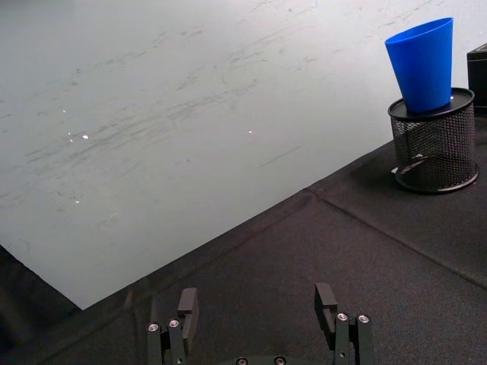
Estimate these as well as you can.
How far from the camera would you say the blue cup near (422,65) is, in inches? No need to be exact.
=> About 12in from the camera.
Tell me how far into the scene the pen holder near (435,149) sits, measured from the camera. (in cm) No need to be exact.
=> About 33cm from the camera.
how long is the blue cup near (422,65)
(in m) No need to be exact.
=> It's 0.10m long.
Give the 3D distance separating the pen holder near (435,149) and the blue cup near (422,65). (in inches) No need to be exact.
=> That's roughly 4in.
